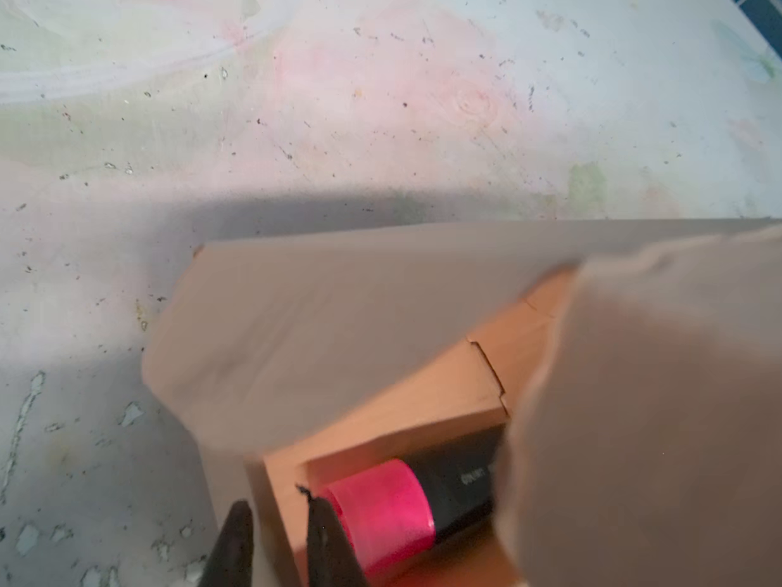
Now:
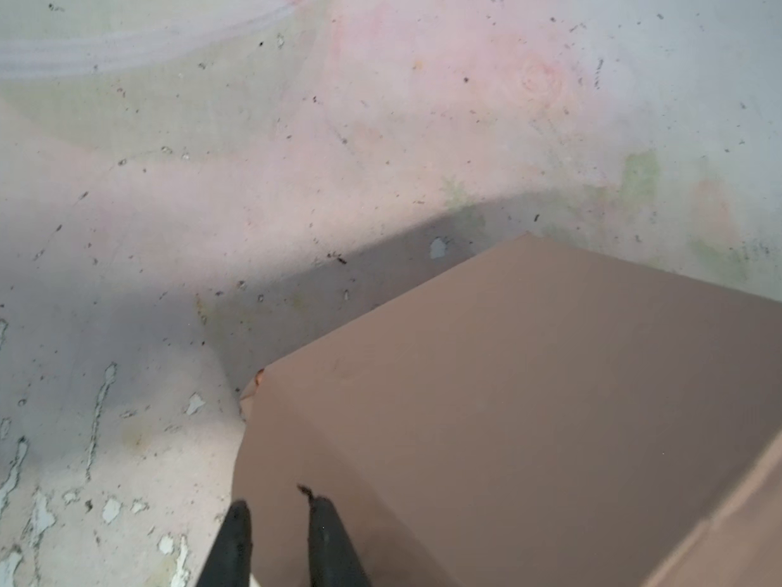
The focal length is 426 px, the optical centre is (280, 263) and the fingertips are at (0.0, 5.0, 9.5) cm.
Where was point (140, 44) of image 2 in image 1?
[88, 76]
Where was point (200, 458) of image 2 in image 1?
[136, 475]
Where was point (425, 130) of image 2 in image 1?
[369, 146]
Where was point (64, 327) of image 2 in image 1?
out of view
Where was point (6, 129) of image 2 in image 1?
out of view
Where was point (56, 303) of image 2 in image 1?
out of view
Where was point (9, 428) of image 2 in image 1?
out of view
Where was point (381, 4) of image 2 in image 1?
[319, 45]
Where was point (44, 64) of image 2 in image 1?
out of view
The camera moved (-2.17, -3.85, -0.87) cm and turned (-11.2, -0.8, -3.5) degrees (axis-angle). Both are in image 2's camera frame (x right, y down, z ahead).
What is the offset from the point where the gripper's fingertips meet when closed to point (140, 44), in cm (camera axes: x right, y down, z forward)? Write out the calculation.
Match in image 1: (88, 76)
Lens distortion: small
With the camera's turn undone = (88, 76) rotated by (11.2, 0.8, 3.5) degrees = (89, -46)
Disparity in y = -46 − 44 = -90 px
Pixels from centre = -46 − 263 = -309 px
Depth = (focal length × move down − pixels from centre × move ahead) ÷ disparity = (426 × (-3.85) − (-309) × (-0.87)) ÷ (-90) = (-1640.1 − 268.83) ÷ (-90) = -1908.93 ÷ (-90) = 21.2 cm
Right of the camera ≈ -7.0 cm
Down from the camera ≈ -10.2 cm
From the fingertips = (right, down, depth) − fingertips = (-7.0, -10.2, 21.2) − (0.0, 5.0, 9.5) = (-7.0, -15.2, 11.7) cm
Would closing now pinch that exact spot? no
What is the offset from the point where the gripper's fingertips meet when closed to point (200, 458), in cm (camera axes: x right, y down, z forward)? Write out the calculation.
Match in image 1: (136, 475)
Lens distortion: small
With the camera's turn undone = (136, 475) rotated by (11.2, 0.8, 3.5) degrees = (143, 370)
Disparity in y = 370 − 458 = -88 px
Pixels from centre = 370 − 263 = 107 px
Depth = (focal length × move down − pixels from centre × move ahead) ÷ disparity = (426 × (-3.85) − 107 × (-0.87)) ÷ (-88) = (-1640.1 − (-93.09)) ÷ (-88) = -1547.01 ÷ (-88) = 17.6 cm
Right of the camera ≈ -3.3 cm
Down from the camera ≈ 7.5 cm
From the fingertips = (right, down, depth) − fingertips = (-3.3, 7.5, 17.6) − (0.0, 5.0, 9.5) = (-3.3, 2.5, 8.1) cm
Would closing now pinch that exact spot? no
